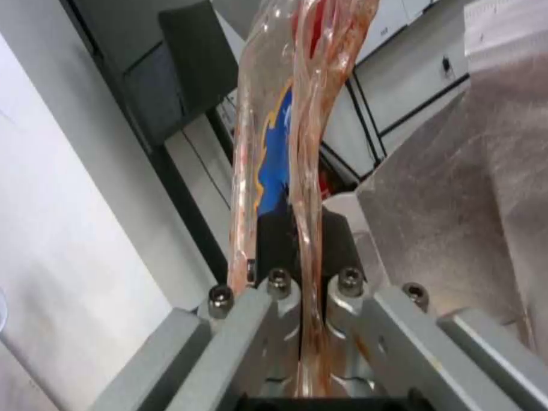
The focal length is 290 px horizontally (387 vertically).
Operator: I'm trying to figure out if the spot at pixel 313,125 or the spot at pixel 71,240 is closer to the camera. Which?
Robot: spot at pixel 313,125
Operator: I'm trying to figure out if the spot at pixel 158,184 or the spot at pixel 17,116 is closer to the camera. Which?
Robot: spot at pixel 17,116
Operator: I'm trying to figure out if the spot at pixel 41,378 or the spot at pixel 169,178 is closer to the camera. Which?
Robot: spot at pixel 169,178
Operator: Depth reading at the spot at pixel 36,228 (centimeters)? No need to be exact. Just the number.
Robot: 76
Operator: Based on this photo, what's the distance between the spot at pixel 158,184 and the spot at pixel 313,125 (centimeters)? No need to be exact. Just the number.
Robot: 88
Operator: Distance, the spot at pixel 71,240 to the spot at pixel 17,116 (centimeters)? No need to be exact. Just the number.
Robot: 25
